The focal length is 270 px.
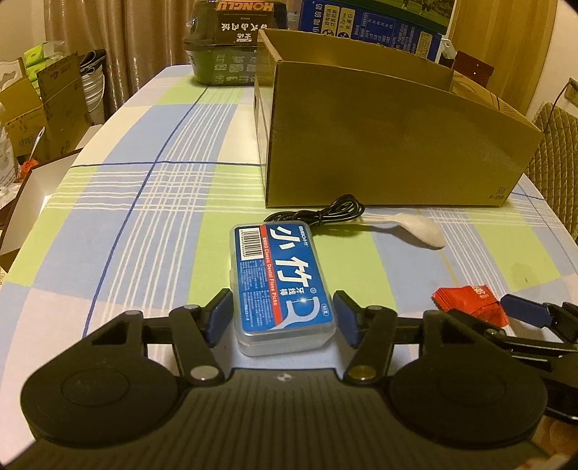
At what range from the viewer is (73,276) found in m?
0.176

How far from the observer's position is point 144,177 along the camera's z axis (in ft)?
0.884

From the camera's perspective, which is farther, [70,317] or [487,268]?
[487,268]

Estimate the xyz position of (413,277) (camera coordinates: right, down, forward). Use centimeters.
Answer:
(11.3, 4.1, 21.5)

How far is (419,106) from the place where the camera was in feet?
0.604

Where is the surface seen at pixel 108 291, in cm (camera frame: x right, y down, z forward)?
(-13.8, 4.8, 17.4)

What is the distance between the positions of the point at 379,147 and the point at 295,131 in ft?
0.247

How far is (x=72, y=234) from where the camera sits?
204mm

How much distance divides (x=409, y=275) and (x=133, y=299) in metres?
0.227

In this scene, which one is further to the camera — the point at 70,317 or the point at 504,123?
the point at 504,123

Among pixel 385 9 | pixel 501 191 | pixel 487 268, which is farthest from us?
pixel 385 9

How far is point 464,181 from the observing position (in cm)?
25.9

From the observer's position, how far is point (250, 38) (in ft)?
1.315

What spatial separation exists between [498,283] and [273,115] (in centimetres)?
27.7

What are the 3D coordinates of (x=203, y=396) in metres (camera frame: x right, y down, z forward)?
(-0.019, 0.038, 0.052)

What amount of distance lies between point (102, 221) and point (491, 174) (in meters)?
0.439

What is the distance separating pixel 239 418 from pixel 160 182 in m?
0.269

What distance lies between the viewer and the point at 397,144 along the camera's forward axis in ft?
0.698

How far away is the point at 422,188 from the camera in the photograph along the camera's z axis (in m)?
0.258

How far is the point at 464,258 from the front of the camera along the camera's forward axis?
0.777 ft

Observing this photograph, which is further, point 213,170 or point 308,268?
point 213,170

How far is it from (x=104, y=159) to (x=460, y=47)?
3.169 ft

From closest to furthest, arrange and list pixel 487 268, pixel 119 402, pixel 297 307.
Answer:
pixel 119 402 → pixel 297 307 → pixel 487 268
